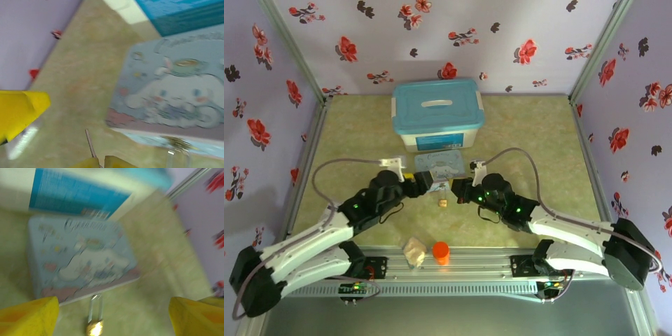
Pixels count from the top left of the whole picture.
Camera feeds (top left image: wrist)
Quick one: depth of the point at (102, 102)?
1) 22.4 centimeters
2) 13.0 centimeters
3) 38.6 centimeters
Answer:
3
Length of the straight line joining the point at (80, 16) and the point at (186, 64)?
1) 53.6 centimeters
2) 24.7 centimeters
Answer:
1
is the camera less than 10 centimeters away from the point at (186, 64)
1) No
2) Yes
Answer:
1
